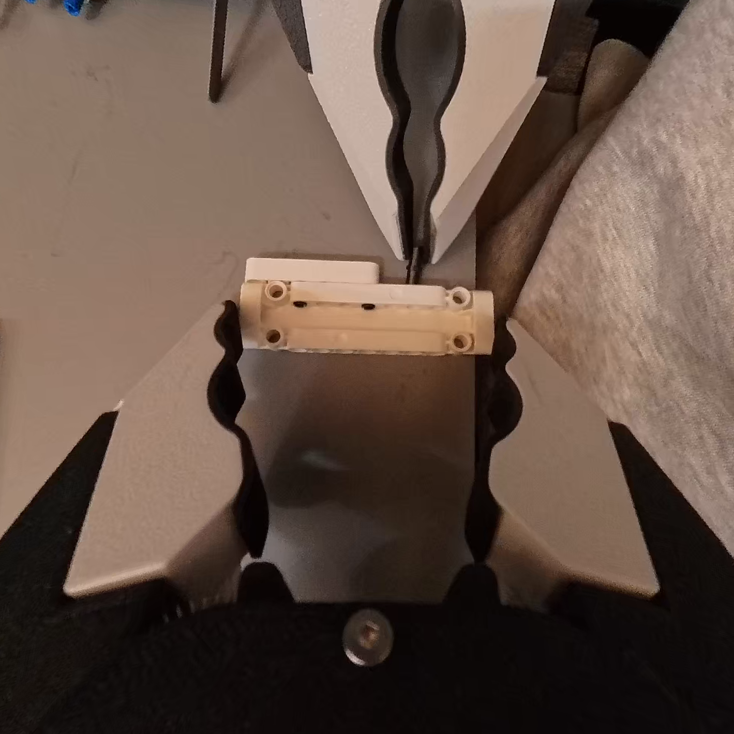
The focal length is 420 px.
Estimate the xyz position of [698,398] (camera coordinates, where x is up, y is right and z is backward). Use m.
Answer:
(-0.009, 0.101, -0.126)

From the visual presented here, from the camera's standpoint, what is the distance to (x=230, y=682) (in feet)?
0.157

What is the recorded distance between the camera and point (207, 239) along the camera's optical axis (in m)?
0.154

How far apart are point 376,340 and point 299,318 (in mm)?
28

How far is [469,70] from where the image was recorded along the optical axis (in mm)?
101

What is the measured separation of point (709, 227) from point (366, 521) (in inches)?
5.47

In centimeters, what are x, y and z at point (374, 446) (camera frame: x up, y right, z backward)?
(-2.7, 0.3, -14.4)

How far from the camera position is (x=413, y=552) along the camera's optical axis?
0.454 ft

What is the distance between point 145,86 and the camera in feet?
0.534

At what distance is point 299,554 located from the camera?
5.39 inches

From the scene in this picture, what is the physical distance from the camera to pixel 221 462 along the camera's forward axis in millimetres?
79

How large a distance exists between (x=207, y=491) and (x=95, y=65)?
185mm

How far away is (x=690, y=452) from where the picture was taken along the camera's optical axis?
0.426 feet

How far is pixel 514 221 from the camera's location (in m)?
0.167

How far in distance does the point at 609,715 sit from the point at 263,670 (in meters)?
0.038

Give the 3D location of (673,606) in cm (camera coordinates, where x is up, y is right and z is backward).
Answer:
(-3.3, 4.2, -5.8)
